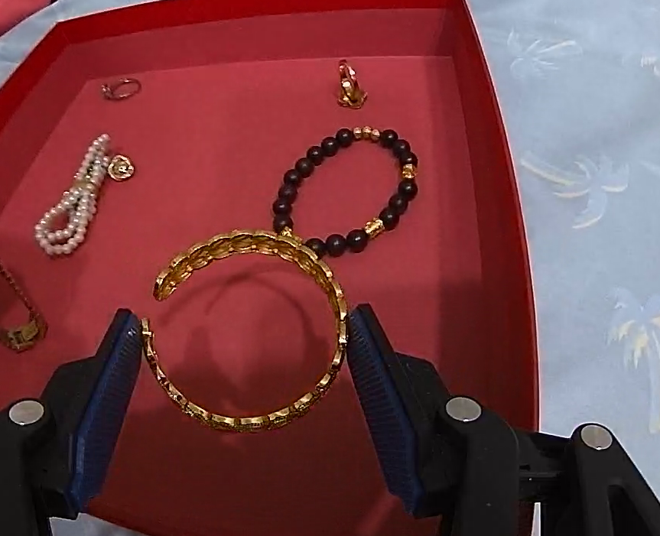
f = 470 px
the surface at column 261, row 404 or the surface at column 379, row 67 nearer to camera
[1] the surface at column 261, row 404
[2] the surface at column 379, row 67
Answer: [1]
Estimate the true distance between the surface at column 261, row 404 and the surface at column 421, row 452.
[1] 190 millimetres
[2] 84 millimetres
[3] 126 millimetres
[4] 55 millimetres
Answer: [2]
please estimate depth for the surface at column 421, row 452
[1] 78 millimetres
[2] 415 millimetres
[3] 237 millimetres
[4] 136 millimetres
Answer: [1]
Distance of the surface at column 459, row 20 relative to the surface at column 458, row 135?
[1] 56 millimetres
[2] 26 millimetres
Answer: [1]
